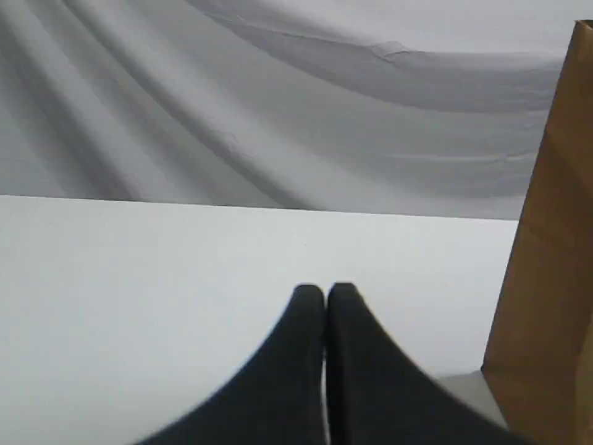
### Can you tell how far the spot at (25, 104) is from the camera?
Looks like 1128 mm.

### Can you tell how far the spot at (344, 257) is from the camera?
Looks like 622 mm.

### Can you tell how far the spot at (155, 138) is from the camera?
Looks like 1188 mm.

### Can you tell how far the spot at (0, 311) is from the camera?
Looks like 504 mm.

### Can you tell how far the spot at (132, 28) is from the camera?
Looks like 1068 mm.

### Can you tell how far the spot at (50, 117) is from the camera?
Looks like 1148 mm.

